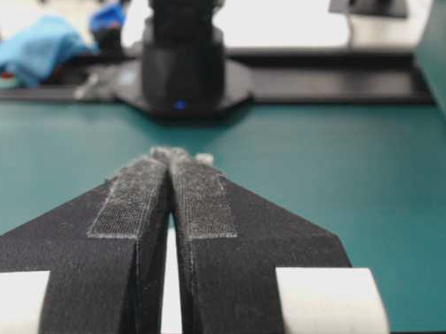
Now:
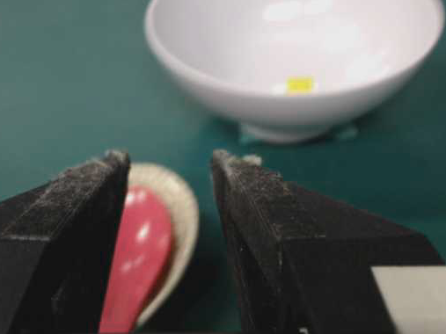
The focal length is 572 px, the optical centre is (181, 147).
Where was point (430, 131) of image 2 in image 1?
out of view
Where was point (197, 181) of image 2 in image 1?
out of view
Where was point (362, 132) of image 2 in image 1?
out of view
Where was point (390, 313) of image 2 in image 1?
on the gripper
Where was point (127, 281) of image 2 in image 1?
out of view
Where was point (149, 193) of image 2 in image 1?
out of view
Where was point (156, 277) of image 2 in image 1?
out of view
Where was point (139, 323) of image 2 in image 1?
out of view
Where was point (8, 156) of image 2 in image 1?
out of view
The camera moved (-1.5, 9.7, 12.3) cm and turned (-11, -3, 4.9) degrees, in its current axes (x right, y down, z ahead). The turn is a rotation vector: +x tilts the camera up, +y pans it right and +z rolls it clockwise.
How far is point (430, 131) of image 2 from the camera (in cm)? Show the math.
Match in image 1: out of view, so can't triangulate
Depth by eye ≈ 32.8 cm
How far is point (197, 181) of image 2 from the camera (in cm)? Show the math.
Match in image 1: out of view, so can't triangulate
Depth by eye ≈ 31.3 cm
